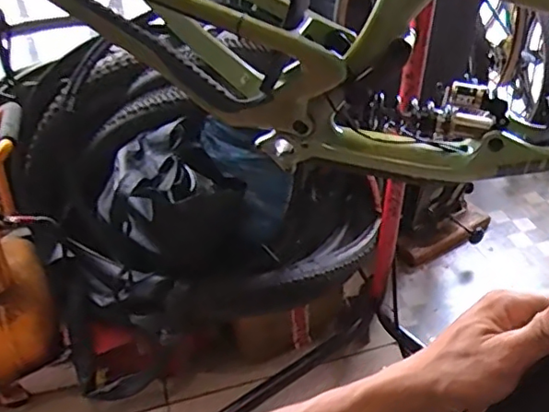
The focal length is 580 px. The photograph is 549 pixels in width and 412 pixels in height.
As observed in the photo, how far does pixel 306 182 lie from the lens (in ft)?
4.83

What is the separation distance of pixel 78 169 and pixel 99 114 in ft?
0.44

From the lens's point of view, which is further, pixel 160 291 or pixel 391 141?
pixel 160 291

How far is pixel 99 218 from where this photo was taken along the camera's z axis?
1381 mm

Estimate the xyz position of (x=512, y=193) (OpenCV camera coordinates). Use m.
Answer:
(0.852, -0.046, 1.929)

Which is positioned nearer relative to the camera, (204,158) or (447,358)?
(447,358)

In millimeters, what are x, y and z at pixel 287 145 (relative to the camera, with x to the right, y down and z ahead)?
(27, -94, 893)

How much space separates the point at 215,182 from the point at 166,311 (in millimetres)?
304

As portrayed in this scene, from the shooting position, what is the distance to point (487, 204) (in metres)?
1.94

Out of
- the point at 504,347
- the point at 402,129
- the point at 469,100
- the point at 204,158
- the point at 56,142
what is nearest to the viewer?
the point at 504,347

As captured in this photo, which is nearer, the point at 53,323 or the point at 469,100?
the point at 469,100

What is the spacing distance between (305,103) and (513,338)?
1.722 ft

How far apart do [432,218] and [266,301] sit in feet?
2.20

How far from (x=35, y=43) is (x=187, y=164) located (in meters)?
0.50

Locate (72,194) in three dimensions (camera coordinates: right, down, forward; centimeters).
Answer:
(-43.0, -2.6, 138.1)

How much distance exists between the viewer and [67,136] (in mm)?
1403

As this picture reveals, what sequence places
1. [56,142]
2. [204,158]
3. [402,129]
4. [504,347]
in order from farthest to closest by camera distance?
[56,142], [204,158], [402,129], [504,347]

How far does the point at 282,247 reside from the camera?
53.29 inches

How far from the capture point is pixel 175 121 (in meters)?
1.24

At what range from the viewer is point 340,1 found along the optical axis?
131.5cm

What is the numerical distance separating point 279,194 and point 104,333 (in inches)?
19.02

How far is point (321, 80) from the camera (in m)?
0.78

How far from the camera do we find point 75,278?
133.2cm
